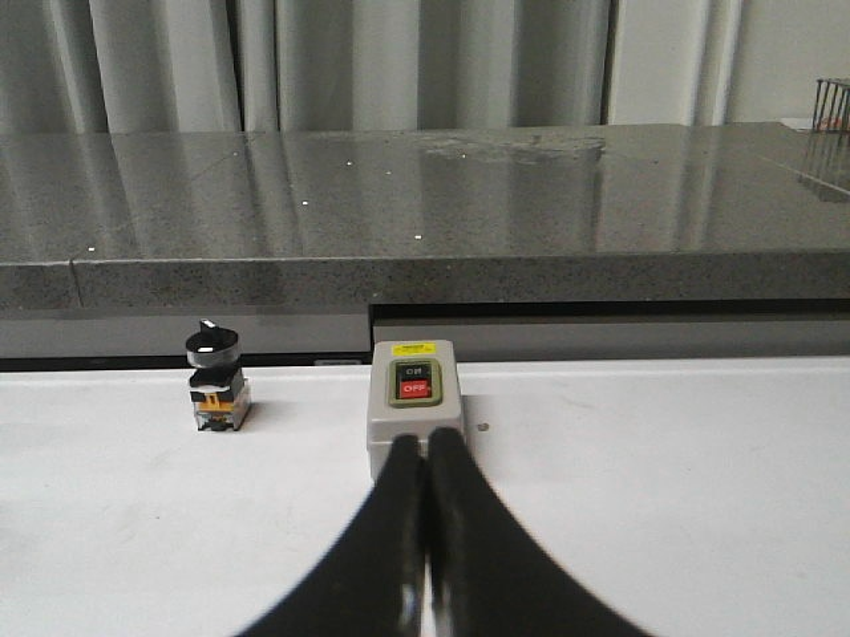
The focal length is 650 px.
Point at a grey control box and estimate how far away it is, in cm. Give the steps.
Pixel: (415, 388)
Endpoints: (368, 410), (461, 404)
Apparent size = sqrt((461 - 368)^2 + (410 - 404)^2) = 93 px
True size ≈ 5.6 cm
Distance from the camera = focal length * true size / apparent size = 650 * 5.6 / 93 = 39.1 cm
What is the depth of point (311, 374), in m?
0.528
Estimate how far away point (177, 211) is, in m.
0.638
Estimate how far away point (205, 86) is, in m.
1.059
